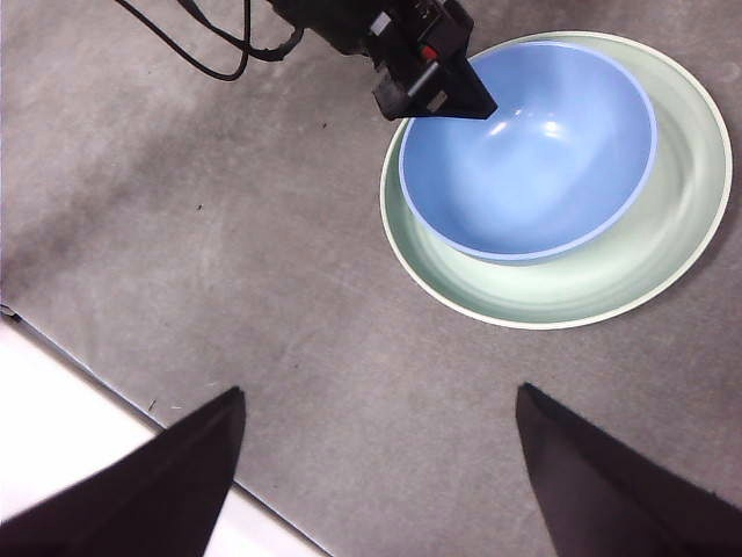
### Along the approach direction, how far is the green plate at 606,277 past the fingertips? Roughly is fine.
Roughly 0.18 meters

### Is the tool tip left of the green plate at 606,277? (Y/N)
Y

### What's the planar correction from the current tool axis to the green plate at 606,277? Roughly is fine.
Right 0.13 meters, down 0.04 meters

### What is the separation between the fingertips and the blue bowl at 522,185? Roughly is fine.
Roughly 0.25 meters

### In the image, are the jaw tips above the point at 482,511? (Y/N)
Y

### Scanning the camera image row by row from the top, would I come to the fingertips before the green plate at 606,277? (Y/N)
N

